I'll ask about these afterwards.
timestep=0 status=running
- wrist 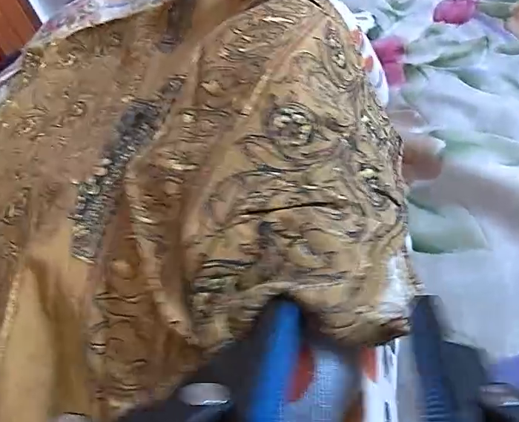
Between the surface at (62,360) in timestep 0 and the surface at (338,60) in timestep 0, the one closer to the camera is the surface at (62,360) in timestep 0.
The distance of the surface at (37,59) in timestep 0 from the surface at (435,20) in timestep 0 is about 53 cm.
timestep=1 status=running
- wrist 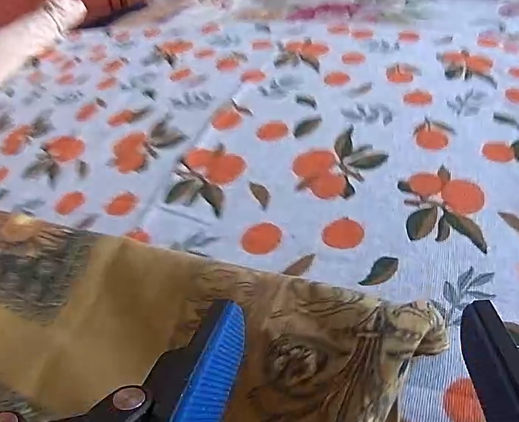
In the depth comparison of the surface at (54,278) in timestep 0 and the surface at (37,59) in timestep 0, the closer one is the surface at (54,278) in timestep 0.
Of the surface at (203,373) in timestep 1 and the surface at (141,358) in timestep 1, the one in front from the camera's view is the surface at (203,373) in timestep 1.
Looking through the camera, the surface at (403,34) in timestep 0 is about 59 cm away.
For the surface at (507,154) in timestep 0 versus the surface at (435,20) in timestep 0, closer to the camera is the surface at (507,154) in timestep 0.
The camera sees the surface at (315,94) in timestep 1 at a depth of 27 cm.
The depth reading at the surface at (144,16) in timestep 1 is 122 cm.
